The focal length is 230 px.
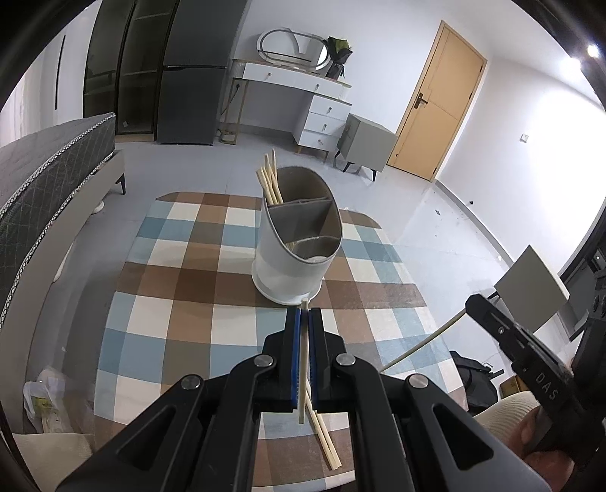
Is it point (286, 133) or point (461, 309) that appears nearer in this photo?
point (461, 309)

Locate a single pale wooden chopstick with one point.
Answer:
(302, 363)

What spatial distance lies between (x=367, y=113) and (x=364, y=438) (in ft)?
8.598

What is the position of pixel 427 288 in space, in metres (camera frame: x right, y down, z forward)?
(0.632, 0.154, 1.061)

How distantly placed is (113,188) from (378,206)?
5.619ft

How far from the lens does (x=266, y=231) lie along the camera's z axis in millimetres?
279

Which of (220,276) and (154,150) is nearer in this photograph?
(220,276)

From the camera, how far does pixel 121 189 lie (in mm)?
945

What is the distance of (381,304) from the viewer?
412mm

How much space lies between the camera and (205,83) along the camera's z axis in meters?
1.185

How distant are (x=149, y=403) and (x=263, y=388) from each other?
243mm

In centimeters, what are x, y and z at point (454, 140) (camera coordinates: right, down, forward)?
(205.8, -158.9, 237.6)

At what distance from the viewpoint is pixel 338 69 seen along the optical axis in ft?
5.146

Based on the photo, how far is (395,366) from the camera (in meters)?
0.321

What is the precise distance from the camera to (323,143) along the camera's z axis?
1.818m

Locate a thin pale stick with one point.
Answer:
(422,344)

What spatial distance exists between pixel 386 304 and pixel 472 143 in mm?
3078

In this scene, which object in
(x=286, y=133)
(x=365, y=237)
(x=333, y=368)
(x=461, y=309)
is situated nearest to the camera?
(x=333, y=368)

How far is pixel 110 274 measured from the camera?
2.039ft
